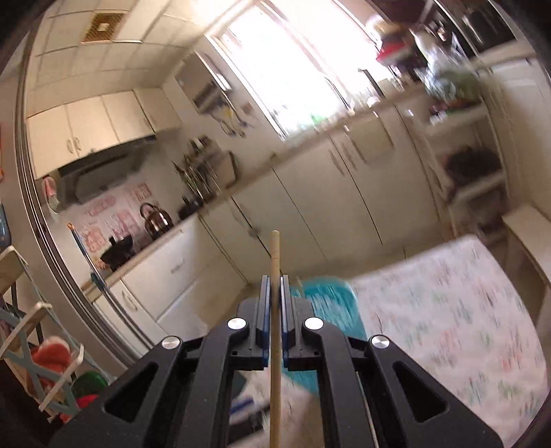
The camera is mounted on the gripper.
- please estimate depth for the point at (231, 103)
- ~1549 millimeters.
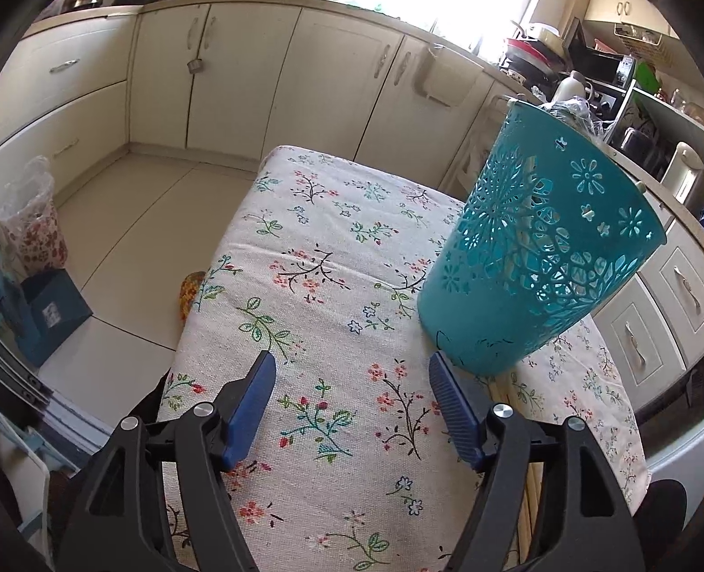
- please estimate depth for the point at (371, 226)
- ~253 millimeters.
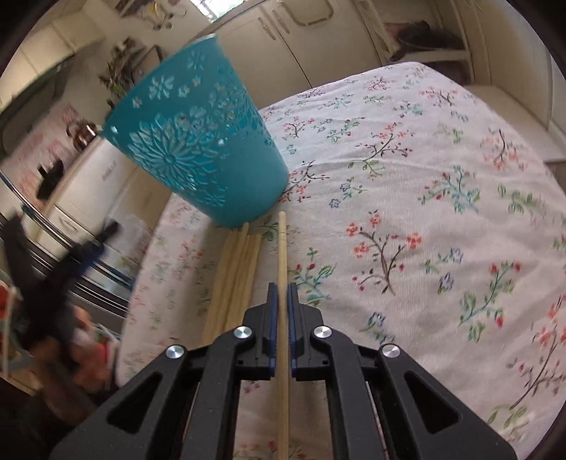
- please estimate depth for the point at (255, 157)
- ~171 millimeters.
